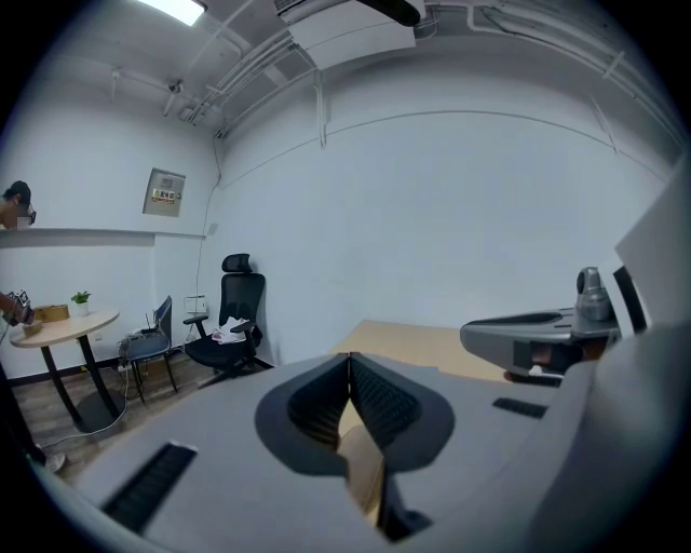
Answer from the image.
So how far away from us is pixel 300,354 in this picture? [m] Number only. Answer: 1.21
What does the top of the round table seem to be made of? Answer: It looks like light-coloured wood or a wood-effect board.
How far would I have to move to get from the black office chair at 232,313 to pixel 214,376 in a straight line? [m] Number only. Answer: 0.65
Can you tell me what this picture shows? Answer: It is a wide fisheye view past a gripper into a white-walled room with chairs, a round table with a small plant, and pipes along the ceiling.
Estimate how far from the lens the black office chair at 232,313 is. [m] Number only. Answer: 1.28
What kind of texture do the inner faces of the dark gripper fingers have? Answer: They have a ridged, grid-like texture.
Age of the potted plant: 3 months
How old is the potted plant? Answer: The potted plant is 3 months old.
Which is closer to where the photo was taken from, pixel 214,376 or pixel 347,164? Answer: pixel 347,164
